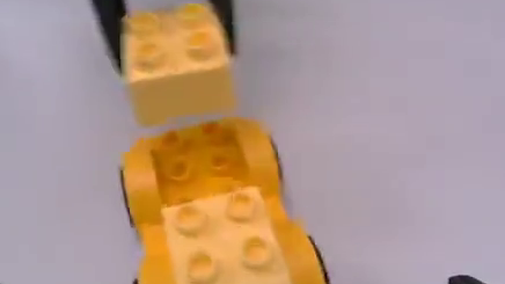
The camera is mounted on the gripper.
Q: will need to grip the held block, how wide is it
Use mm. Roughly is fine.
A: 32
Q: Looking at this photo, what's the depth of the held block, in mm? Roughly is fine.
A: 140
